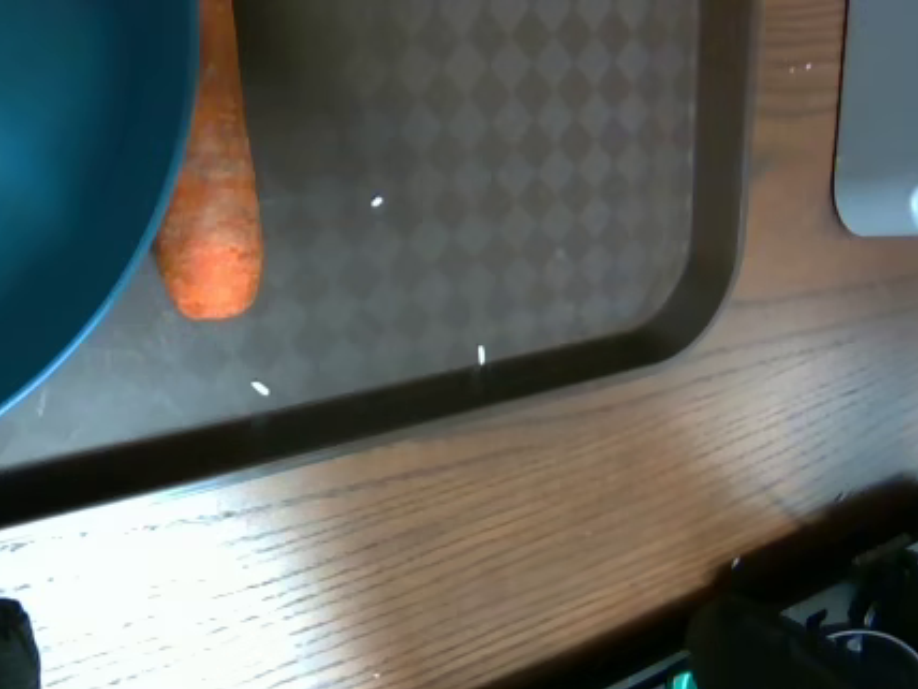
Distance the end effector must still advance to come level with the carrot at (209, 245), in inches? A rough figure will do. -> 4 in
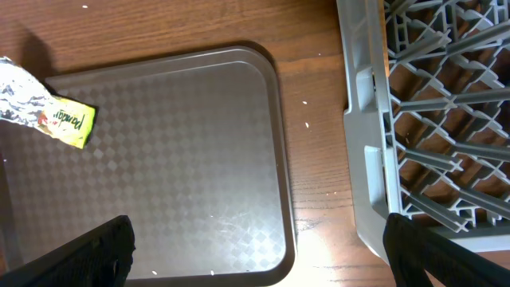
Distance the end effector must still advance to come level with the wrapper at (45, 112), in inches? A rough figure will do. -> 9 in
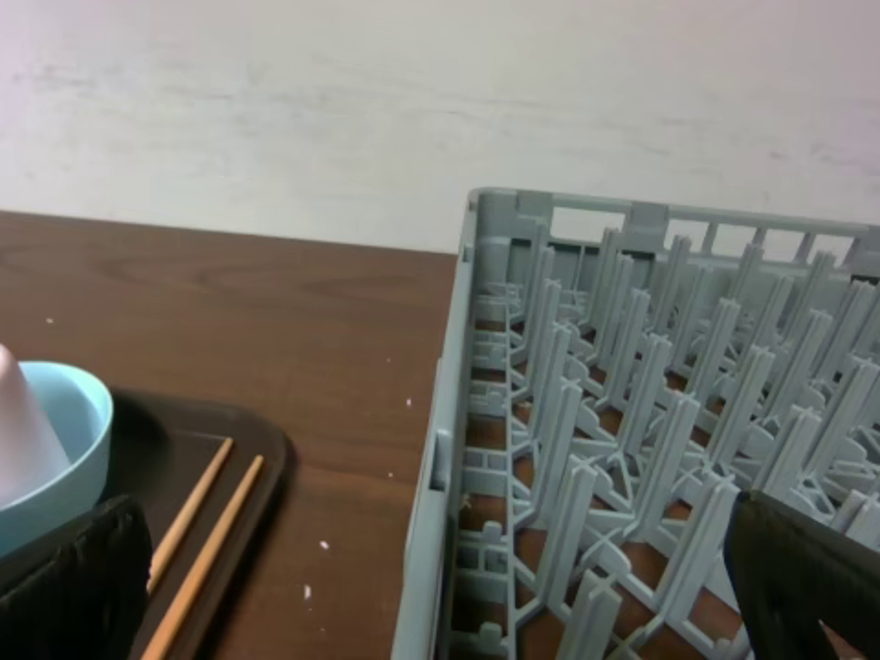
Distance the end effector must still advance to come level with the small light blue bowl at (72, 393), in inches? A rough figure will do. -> 8 in
